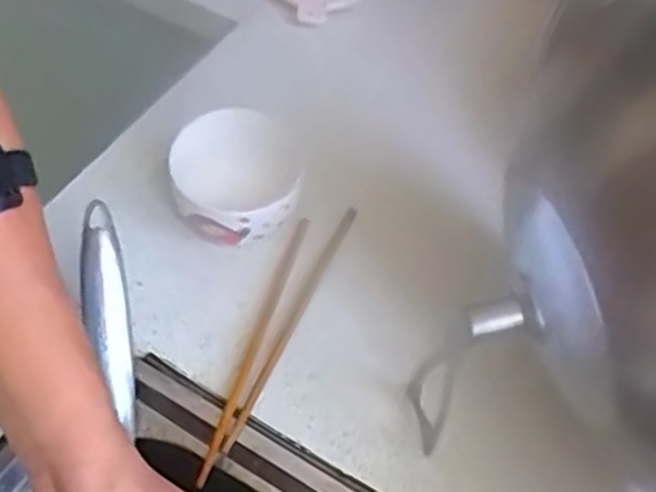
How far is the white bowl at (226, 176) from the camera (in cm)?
62.9
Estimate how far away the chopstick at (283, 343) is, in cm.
59.2
